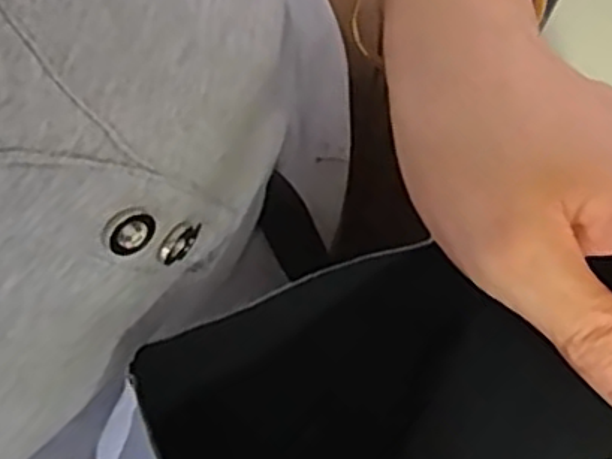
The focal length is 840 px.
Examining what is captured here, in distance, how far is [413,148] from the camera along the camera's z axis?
0.22 meters

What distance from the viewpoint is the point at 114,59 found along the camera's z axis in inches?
7.73

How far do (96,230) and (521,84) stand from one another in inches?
4.28

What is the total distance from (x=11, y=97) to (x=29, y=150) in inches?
0.44

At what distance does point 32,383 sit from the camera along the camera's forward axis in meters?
0.22

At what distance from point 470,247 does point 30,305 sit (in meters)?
0.10

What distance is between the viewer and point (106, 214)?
0.20 meters

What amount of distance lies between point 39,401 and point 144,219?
0.06m

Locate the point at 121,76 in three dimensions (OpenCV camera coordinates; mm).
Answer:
(-41, -35, 198)

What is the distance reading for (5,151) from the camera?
0.18 metres

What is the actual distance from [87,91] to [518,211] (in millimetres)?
100

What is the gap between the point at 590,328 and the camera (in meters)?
0.20

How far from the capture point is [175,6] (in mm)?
205

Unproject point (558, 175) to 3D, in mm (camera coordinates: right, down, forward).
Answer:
(59, -13, 191)

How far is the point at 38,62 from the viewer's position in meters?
0.18

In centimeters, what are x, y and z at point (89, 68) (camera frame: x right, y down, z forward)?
(-4.7, -3.6, 19.2)

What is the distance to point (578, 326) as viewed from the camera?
198 millimetres

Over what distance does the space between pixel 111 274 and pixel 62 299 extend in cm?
1.3
